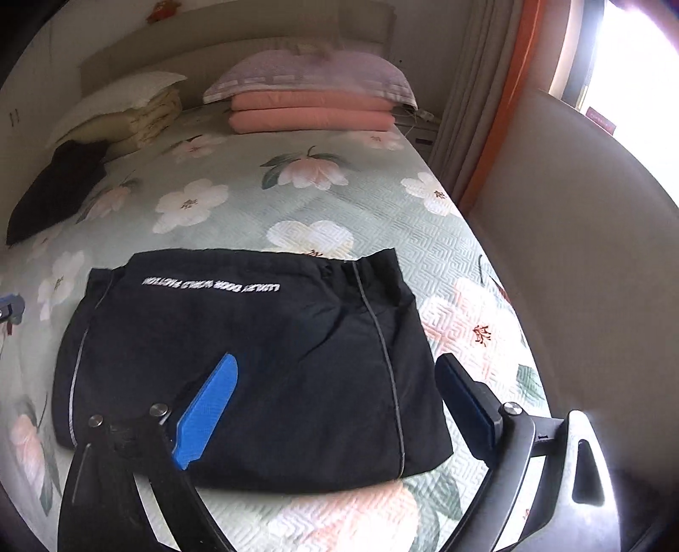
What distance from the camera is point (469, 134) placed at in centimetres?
106.1

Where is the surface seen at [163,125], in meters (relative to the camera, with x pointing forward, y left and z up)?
(0.811, 0.781, 0.703)

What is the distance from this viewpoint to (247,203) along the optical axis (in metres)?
0.514

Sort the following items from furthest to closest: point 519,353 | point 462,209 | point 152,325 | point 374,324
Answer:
point 462,209 > point 519,353 > point 374,324 > point 152,325

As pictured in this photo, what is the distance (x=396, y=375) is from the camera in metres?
0.241

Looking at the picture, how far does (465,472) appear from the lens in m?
0.252

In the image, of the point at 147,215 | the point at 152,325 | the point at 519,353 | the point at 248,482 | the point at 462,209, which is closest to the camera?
the point at 248,482

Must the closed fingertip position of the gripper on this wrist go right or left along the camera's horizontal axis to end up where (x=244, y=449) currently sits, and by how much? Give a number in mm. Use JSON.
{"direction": "left", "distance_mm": 78}

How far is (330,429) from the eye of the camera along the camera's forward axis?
19.7 cm

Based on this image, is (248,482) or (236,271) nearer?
(248,482)

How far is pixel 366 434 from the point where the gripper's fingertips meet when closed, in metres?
0.123

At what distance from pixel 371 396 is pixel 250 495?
0.200m

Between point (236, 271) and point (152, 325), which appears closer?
point (152, 325)

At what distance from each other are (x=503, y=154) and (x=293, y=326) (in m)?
1.330

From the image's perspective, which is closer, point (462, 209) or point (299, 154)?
point (299, 154)

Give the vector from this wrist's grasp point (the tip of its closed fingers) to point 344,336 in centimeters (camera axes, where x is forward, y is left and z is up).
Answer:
(13.1, -0.5, -1.7)

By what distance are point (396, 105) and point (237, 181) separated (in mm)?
606

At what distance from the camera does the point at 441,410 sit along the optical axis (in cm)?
23.0

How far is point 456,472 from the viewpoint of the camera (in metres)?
0.254

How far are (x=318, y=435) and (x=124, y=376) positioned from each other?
0.191 metres

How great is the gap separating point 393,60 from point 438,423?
1.622 meters

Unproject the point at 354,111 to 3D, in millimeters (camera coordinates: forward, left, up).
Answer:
(751, -53, 580)

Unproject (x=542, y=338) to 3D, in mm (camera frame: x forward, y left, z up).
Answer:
(932, -958, -263)

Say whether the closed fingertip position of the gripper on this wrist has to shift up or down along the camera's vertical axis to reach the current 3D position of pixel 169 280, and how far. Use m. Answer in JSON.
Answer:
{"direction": "up", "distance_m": 0.039}

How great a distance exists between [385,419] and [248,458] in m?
0.125

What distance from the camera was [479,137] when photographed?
992 millimetres

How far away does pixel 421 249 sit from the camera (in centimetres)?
48.1
